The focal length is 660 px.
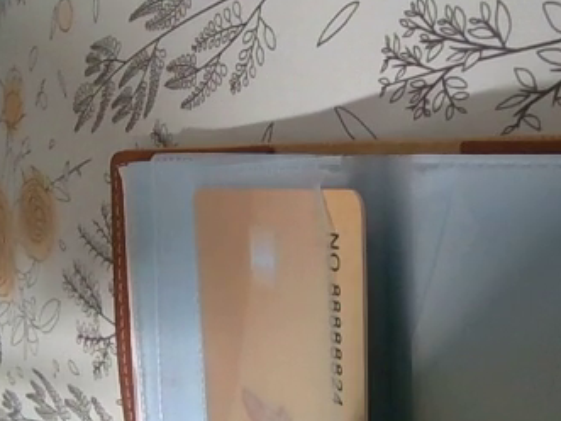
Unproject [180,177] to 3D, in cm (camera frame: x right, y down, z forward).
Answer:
(-1.8, -0.6, 12.7)

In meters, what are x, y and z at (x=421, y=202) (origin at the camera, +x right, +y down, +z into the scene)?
(0.019, -0.001, 0.087)

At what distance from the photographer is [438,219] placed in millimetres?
85

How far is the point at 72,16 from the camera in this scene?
0.185m

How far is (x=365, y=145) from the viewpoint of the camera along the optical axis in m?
0.105

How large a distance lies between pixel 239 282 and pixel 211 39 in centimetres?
5.4

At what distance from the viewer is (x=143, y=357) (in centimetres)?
14.8

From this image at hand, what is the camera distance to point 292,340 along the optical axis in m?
0.101

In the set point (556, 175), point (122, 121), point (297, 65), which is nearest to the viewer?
point (556, 175)

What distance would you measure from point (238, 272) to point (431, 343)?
38 mm

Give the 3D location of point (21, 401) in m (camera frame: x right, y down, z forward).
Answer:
(-0.091, 0.068, 0.242)

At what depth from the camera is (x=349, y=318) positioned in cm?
9.0

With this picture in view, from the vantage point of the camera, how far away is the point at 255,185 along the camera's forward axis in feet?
0.354

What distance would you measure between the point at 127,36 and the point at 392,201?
9.8 centimetres

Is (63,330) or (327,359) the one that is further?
(63,330)

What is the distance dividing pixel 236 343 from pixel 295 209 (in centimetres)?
3.1

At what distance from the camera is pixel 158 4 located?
152mm

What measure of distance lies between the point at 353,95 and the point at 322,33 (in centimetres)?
1.3

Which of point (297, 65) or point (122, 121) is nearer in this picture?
point (297, 65)

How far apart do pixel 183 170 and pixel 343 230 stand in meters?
0.046

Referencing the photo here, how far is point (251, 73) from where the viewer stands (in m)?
0.129

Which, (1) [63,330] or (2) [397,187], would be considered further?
(1) [63,330]

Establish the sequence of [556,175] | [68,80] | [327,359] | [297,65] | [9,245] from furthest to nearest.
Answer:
[9,245] → [68,80] → [297,65] → [327,359] → [556,175]
